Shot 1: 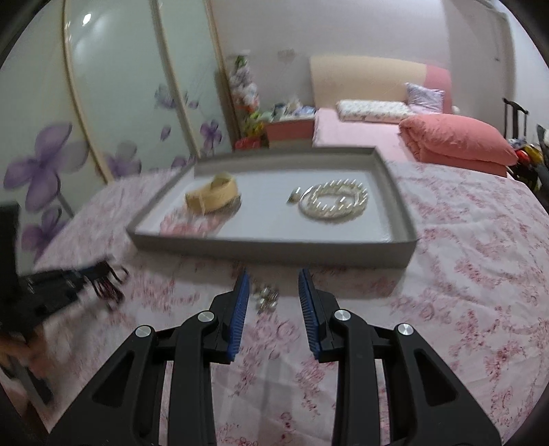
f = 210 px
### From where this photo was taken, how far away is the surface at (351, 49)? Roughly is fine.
Somewhere near 142 centimeters.

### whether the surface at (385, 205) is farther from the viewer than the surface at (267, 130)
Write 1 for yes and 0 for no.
0

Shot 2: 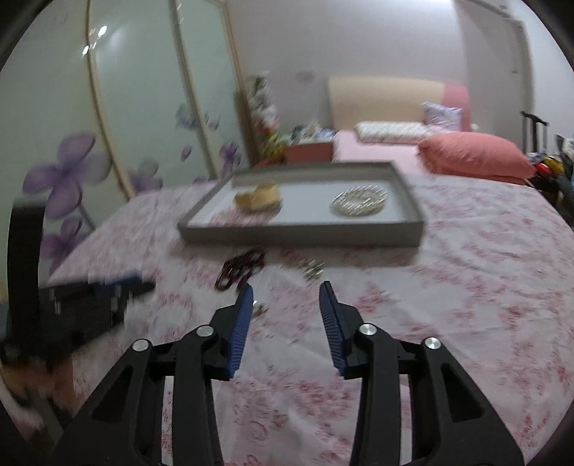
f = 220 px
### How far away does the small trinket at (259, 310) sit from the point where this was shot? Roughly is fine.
20 centimeters or so.

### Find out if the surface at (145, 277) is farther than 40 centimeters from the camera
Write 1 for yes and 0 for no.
0

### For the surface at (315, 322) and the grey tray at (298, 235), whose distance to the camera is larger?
The grey tray at (298, 235) is the farther one.

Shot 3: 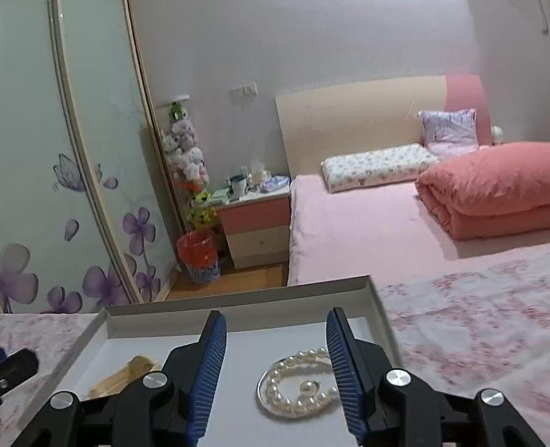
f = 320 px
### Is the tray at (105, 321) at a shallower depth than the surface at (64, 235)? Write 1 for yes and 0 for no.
1

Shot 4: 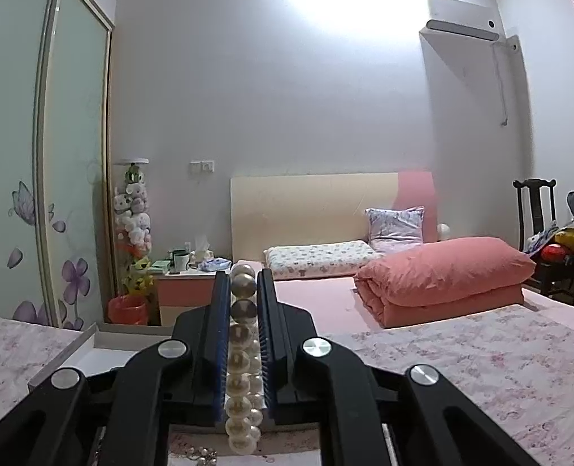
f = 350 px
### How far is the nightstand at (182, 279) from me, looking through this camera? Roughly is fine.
Somewhere near 206 centimeters.

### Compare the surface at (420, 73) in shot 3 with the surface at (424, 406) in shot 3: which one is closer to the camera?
Looks like the surface at (424, 406) in shot 3.

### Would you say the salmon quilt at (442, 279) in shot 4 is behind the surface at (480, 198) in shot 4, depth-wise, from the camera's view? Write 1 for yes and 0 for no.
0

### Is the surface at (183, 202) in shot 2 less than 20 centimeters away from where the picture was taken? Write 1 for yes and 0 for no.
0

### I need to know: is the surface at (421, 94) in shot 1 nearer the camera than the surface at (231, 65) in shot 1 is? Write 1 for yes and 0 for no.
1

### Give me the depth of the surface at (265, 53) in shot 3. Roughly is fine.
That's 198 centimeters.

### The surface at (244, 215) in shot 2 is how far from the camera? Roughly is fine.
About 33 centimeters.

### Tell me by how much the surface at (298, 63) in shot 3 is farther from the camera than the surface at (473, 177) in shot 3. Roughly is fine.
Roughly 103 centimeters farther from the camera.

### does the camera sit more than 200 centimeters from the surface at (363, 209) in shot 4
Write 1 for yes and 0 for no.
1

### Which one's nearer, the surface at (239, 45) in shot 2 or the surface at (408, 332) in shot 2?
The surface at (408, 332) in shot 2 is nearer the lens.

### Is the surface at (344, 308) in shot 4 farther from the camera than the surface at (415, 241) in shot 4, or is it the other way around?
The farther one is the surface at (415, 241) in shot 4.

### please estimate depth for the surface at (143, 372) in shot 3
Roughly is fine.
Around 24 centimeters.

